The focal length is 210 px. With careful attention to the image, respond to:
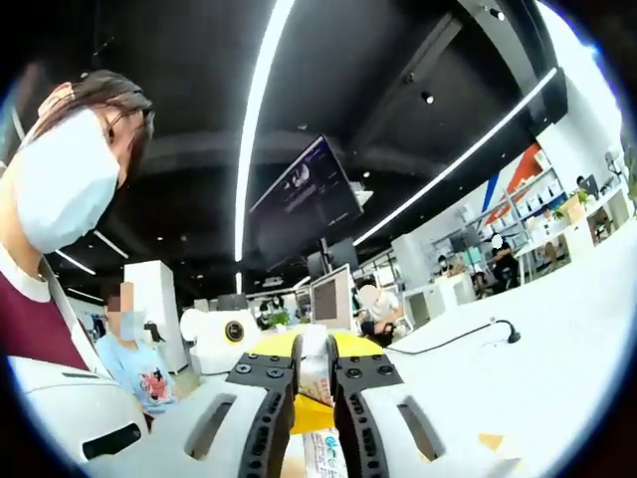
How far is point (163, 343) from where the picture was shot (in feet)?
8.996

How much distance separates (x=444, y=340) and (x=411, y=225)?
5501 mm

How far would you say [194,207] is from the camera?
9.898 ft

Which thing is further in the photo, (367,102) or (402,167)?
(402,167)

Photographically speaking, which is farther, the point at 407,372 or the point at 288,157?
the point at 288,157

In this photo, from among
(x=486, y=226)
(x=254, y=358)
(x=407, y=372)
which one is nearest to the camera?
(x=254, y=358)

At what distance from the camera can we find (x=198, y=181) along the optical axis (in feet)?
8.421

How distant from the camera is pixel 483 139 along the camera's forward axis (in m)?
2.537

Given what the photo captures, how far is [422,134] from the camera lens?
277.0 cm

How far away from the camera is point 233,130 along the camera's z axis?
2.130 meters

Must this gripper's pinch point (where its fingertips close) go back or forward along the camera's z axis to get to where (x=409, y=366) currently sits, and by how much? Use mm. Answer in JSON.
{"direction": "forward", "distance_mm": 316}

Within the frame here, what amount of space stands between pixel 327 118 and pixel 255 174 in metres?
1.296

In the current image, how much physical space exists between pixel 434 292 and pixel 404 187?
2233 mm

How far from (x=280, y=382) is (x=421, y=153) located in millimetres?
4005

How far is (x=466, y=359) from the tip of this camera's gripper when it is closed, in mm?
446

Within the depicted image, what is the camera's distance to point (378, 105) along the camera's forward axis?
222.2cm

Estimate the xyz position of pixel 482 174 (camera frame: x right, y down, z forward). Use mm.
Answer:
(4151, -1618, 3837)

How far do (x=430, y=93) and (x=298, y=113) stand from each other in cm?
184.8

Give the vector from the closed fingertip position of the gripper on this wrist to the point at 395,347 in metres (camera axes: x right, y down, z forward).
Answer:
(0.292, 0.353, 0.555)

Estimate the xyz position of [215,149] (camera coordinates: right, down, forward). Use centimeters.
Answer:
(-121.4, -108.6, 217.1)

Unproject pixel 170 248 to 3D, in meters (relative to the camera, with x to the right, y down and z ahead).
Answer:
(-3.141, 0.192, 3.767)

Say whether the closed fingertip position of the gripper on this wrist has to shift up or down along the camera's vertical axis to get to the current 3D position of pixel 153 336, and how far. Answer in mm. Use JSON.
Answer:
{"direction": "down", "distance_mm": 1700}

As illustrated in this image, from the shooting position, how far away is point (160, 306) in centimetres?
318.2

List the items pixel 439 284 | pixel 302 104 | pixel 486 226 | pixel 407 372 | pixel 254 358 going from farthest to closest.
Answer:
1. pixel 486 226
2. pixel 439 284
3. pixel 302 104
4. pixel 407 372
5. pixel 254 358

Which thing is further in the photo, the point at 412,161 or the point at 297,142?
the point at 412,161

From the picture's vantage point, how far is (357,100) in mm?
2187

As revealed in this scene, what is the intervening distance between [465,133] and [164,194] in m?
5.191
